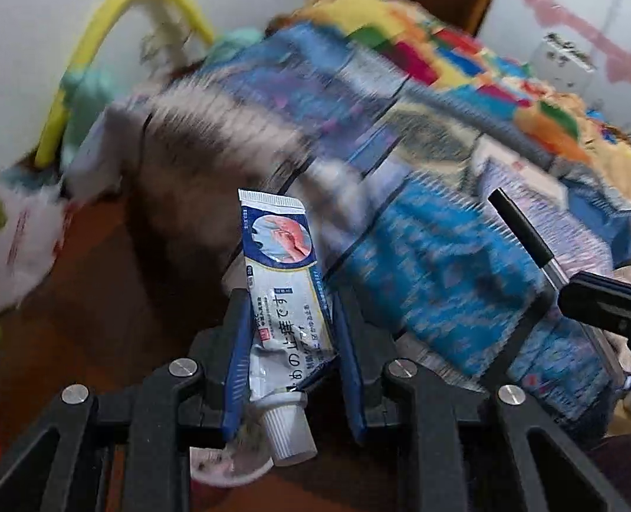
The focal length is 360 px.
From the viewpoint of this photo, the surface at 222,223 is 43.2 centimeters away.
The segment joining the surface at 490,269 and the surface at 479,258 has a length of 2.3 centimeters.
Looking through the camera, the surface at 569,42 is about 145.7 centimeters away.
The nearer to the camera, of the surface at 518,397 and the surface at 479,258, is the surface at 518,397.
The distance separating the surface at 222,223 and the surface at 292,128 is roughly 14.5 centimeters.
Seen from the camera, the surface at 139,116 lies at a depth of 40.3 centimeters.
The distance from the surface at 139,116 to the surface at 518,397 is 48.0 centimeters.
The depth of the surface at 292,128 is 42.1 centimeters.
